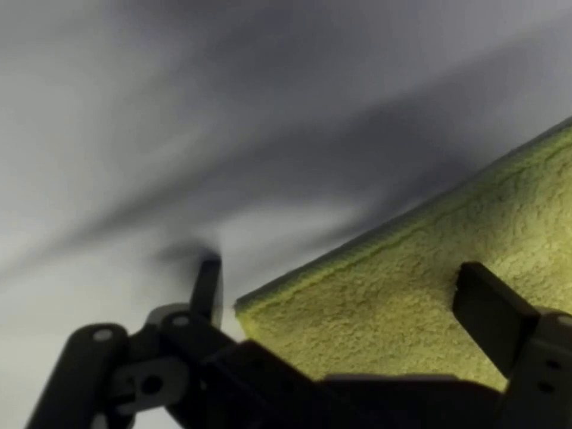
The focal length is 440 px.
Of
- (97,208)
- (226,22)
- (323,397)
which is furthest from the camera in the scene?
(97,208)

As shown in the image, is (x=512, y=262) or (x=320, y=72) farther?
(x=512, y=262)

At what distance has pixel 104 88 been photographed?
130 mm

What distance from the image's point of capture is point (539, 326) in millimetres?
118

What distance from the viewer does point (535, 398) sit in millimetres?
83

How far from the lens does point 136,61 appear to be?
5.03 inches

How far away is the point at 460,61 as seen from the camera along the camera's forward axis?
0.443ft

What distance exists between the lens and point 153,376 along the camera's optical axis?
0.11 metres

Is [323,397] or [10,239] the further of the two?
[10,239]

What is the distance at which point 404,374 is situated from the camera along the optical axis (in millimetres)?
182

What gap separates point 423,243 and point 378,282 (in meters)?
0.02

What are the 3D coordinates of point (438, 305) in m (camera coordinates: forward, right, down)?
(0.169, 0.057, 0.034)

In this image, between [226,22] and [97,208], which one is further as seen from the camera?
[97,208]

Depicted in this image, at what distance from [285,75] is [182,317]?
0.08 meters

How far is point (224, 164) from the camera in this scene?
0.470 ft

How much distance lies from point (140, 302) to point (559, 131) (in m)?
0.16

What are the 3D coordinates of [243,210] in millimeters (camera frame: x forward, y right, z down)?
(151, -15, -1)

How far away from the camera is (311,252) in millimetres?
160

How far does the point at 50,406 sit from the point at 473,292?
0.426 feet

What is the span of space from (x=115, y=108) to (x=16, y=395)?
0.13 m

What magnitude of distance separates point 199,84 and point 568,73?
0.11 meters

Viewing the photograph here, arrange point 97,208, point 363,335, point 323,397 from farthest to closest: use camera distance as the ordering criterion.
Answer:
point 363,335 → point 97,208 → point 323,397

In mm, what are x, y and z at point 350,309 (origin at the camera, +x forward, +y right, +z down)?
(165, 24, 36)
